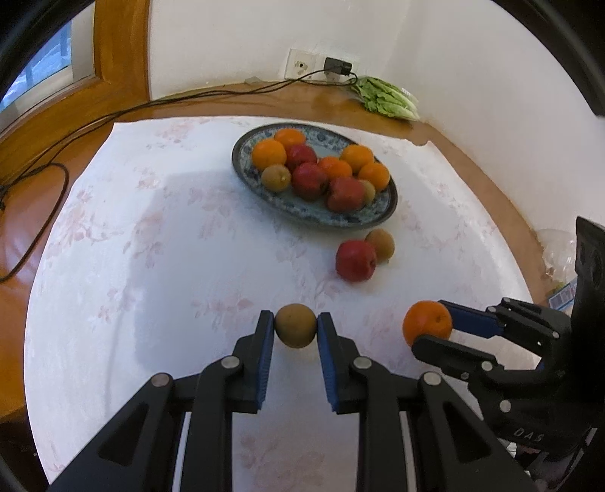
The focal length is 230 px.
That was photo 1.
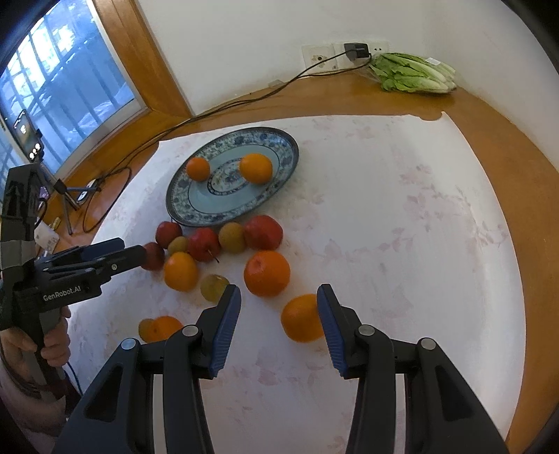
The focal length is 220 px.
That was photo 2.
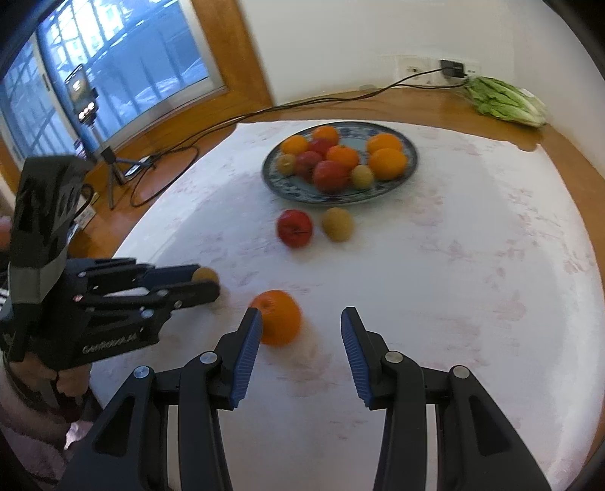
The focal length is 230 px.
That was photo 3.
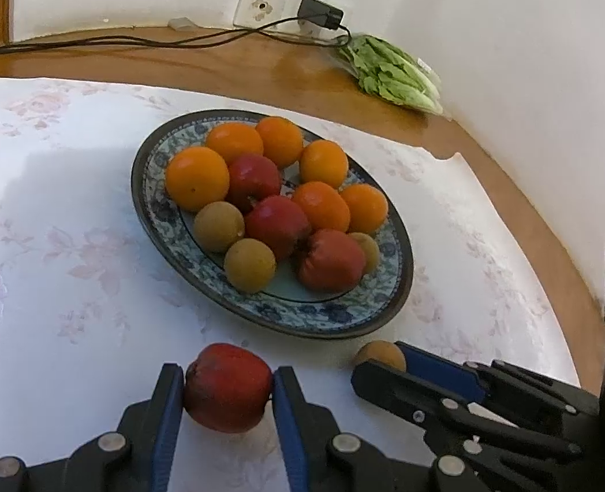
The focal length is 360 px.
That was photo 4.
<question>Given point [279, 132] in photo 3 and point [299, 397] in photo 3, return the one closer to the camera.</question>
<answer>That would be point [299, 397] in photo 3.</answer>
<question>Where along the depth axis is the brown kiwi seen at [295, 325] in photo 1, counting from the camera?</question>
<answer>Approximately 113mm.</answer>
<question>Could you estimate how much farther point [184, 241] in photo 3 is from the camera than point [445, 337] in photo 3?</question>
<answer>It's 117mm deeper.</answer>
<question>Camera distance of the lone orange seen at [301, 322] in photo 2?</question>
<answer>Somewhere near 125mm.</answer>
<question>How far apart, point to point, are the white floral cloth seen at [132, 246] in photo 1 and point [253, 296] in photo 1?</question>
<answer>Looks like 104mm.</answer>
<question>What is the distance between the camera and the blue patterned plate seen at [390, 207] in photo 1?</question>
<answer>I'd say 211mm.</answer>
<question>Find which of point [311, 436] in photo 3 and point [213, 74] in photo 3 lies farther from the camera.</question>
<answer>It's point [213, 74] in photo 3.</answer>
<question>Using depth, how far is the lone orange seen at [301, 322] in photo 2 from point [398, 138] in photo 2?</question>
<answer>Close to 252mm.</answer>
